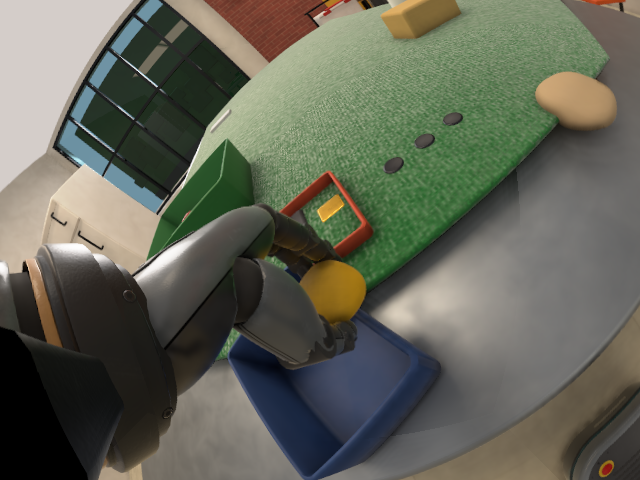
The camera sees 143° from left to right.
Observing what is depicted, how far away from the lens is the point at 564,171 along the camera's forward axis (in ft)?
0.656

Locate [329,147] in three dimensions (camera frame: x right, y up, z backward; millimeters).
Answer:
(18, 180, -475)

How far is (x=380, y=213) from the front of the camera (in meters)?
0.312

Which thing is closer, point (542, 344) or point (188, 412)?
point (542, 344)

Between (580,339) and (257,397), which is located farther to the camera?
(257,397)

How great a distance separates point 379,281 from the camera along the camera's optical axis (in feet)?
0.886

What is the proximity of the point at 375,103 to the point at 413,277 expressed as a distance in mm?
370

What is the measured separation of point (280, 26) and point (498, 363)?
4.791 m

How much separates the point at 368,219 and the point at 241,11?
462.1 centimetres

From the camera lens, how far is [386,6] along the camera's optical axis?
1.049 meters

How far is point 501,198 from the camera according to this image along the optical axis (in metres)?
0.248

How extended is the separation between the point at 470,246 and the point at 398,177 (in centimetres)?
13.2

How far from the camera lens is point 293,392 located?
27.7cm

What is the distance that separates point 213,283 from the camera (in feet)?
0.227

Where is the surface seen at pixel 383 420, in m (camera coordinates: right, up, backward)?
(0.048, -0.136, -0.155)

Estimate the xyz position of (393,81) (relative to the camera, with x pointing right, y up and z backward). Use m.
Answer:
(0.161, 0.347, -0.470)

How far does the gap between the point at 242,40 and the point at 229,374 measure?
4767mm

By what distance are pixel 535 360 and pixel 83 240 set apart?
132.33 inches

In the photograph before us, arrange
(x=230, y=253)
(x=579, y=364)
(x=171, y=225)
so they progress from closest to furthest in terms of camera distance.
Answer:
(x=230, y=253), (x=579, y=364), (x=171, y=225)

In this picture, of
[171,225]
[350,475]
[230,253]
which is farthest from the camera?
[171,225]

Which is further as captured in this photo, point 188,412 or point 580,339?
point 188,412

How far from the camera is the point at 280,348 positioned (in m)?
0.095

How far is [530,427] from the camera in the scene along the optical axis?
1.556ft
